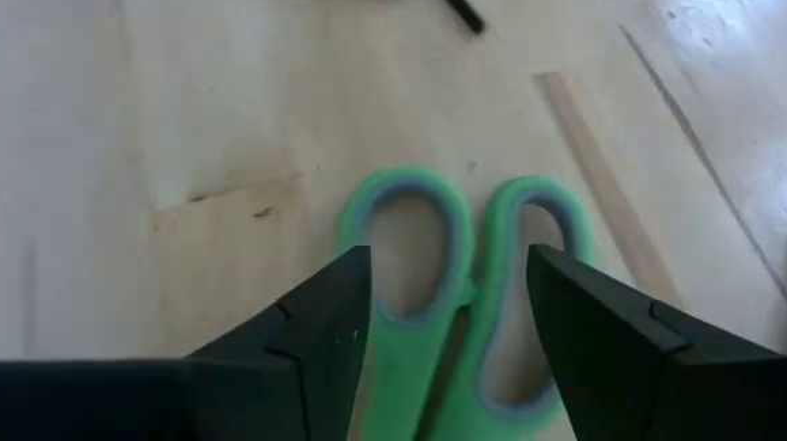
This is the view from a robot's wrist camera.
If I want the jaws centered on the green-handled scissors located at (447, 278) vertically in the wrist view, how far up or down do I go in inches? Answer: down: 0.5 inches
How much reach is still needed along the approach axis to get level with the green-handled scissors located at (447, 278) in inches? Answer: about 0.6 inches
